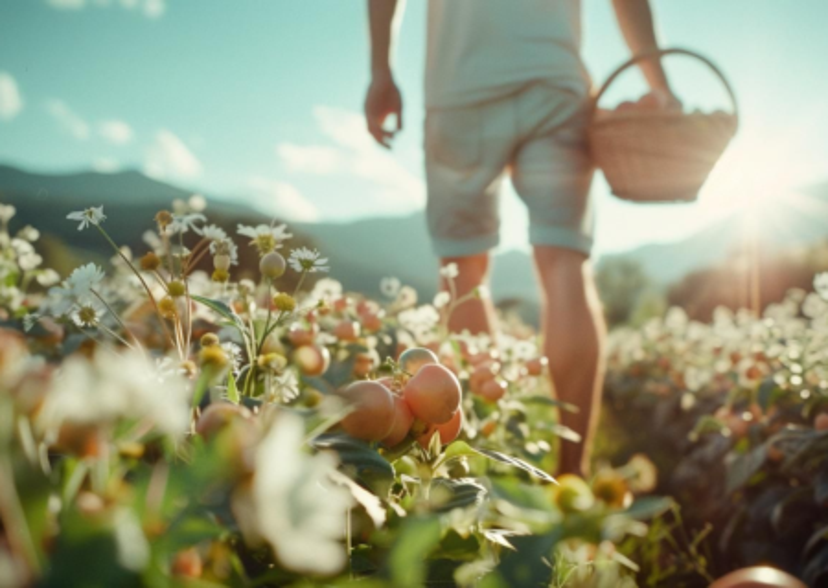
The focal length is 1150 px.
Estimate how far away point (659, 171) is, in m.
2.460
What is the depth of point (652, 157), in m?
2.429
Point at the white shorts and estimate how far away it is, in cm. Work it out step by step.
Location: (517, 151)
Edge pixels: (427, 201), (586, 140)
Size in the image = sqrt((586 - 427)^2 + (201 - 140)^2) = 170 px
Actual size ≈ 36.3 cm
Depth = focal length * actual size / size in the image = 1150 * 36.3 / 170 = 245.6 cm
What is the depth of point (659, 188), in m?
2.497
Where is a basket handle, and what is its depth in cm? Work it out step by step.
Location: (663, 54)
Edge pixels: (613, 72), (725, 78)
Size in the image = sqrt((725 - 613)^2 + (78 - 72)^2) = 112 px
Actual size ≈ 23.7 cm
Depth = focal length * actual size / size in the image = 1150 * 23.7 / 112 = 243.3 cm
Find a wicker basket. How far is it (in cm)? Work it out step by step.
Location: (659, 144)
Edge pixels: (593, 158), (736, 125)
Size in the image = sqrt((736 - 593)^2 + (158 - 125)^2) = 147 px
Actual size ≈ 30.9 cm
Depth = focal length * actual size / size in the image = 1150 * 30.9 / 147 = 241.7 cm
